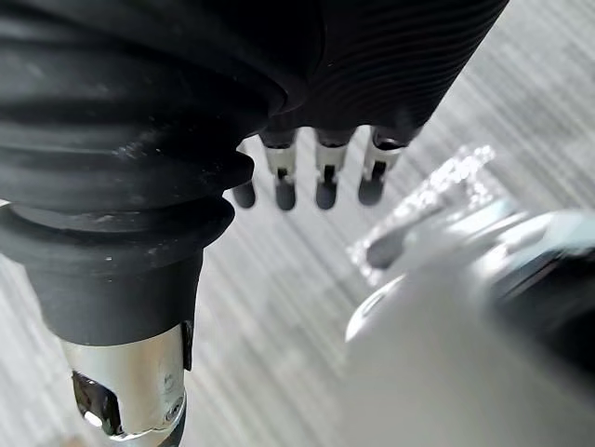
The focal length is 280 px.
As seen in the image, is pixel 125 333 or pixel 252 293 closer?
pixel 125 333

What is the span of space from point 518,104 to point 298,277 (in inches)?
20.48

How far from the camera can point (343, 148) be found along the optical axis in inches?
5.38

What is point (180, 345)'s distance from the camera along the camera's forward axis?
3.19 inches

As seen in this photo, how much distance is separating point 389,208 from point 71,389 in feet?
3.122

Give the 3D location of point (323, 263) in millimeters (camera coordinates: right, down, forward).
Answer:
(70, 57, 583)

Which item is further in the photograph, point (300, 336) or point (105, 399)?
point (300, 336)

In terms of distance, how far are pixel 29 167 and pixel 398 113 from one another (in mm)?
101

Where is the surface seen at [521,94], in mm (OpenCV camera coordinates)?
(420, -255, 507)

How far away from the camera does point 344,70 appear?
0.244ft

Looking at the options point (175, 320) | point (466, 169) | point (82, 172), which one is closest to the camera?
point (82, 172)

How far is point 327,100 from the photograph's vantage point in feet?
0.291

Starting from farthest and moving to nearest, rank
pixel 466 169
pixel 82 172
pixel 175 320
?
pixel 466 169, pixel 175 320, pixel 82 172

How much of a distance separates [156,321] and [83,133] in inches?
1.78

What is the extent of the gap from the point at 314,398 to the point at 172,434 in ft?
1.962

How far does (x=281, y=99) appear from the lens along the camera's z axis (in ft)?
0.224

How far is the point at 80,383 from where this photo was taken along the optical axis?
0.248 feet

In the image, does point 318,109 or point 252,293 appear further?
point 252,293

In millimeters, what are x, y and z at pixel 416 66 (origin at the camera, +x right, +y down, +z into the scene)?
(34, -45, 76)

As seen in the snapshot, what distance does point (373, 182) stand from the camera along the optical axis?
0.162m

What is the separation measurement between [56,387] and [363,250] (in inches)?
36.36

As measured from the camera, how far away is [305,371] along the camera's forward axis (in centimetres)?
61.1

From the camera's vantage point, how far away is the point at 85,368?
0.072m
